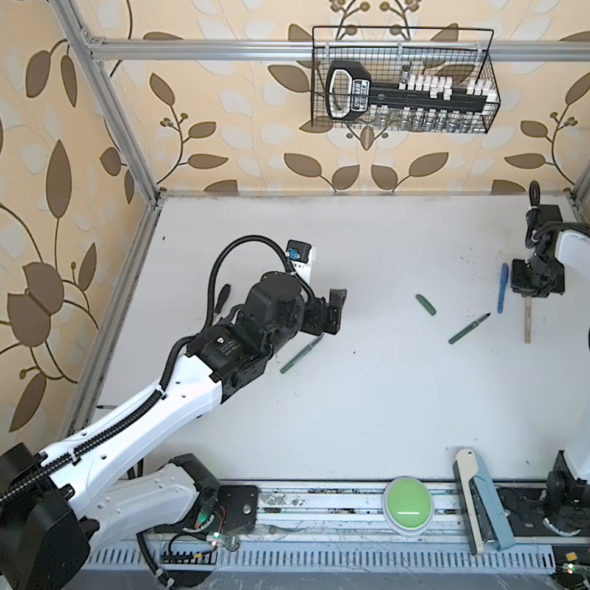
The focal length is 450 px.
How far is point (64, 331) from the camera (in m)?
0.889
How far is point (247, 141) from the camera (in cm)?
112.6
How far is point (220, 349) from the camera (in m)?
0.553
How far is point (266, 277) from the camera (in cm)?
59.1
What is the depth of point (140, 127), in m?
1.098
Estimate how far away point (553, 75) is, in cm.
99.3
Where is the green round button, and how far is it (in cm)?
(408, 508), 73.3 cm
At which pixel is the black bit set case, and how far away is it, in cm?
(412, 102), 84.6 cm
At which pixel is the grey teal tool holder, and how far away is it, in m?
(485, 520), 0.721 m
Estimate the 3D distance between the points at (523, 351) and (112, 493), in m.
0.780
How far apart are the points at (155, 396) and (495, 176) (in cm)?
102.0
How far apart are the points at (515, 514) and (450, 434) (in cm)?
15.7
